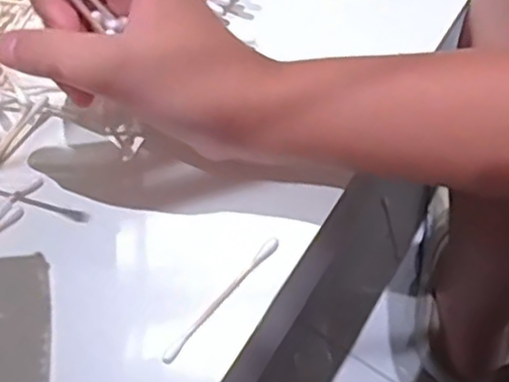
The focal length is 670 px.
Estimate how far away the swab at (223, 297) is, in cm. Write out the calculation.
Edge pixels: (277, 239), (163, 362)
Real span ≈ 7.3 cm
Span in the image = √((277 - 163)² + (362 - 239)²) = 168 px
Distance from the camera = focal length × real span / span in the image = 670 × 7.3 / 168 = 29.1 cm
